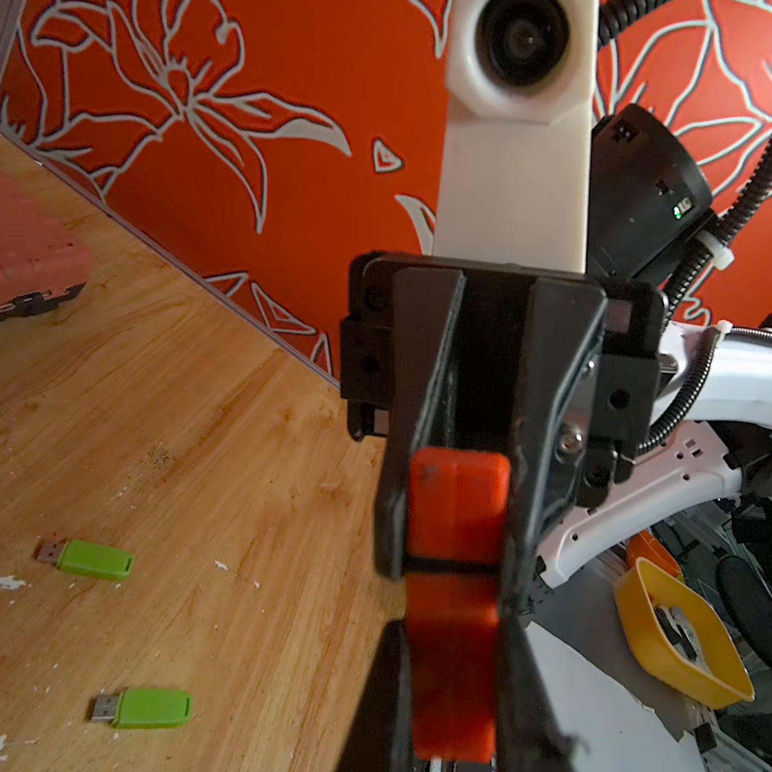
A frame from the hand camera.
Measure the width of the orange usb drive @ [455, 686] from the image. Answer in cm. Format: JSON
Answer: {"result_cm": 1.5}
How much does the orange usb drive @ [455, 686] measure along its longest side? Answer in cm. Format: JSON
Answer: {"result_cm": 5.3}
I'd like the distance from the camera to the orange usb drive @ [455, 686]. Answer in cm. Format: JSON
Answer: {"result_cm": 8.6}
